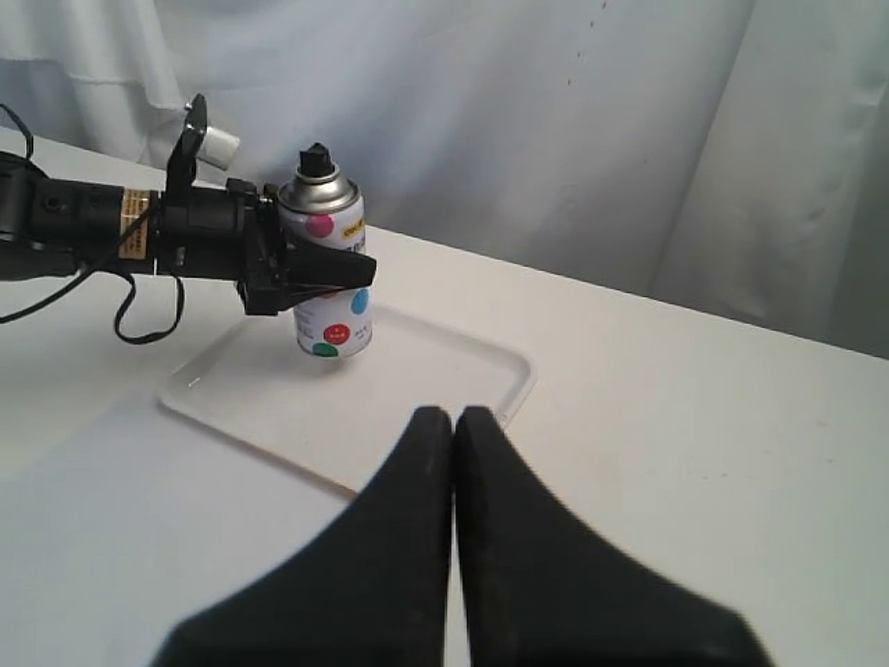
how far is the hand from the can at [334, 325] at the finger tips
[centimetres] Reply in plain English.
The fingertips are 39.1 centimetres from the can at [334, 325].
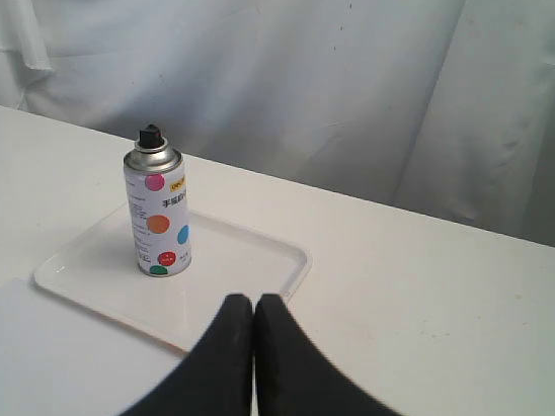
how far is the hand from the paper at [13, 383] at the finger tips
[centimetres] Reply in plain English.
The fingertips are 38.5 centimetres from the paper at [13, 383].
